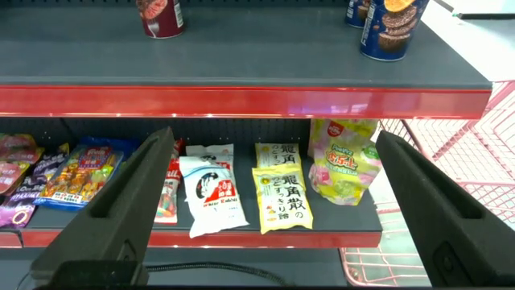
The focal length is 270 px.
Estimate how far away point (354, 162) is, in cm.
57.3
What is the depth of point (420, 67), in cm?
35.3
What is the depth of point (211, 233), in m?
0.583
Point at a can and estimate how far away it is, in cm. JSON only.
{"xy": [394, 15], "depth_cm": 32.6}
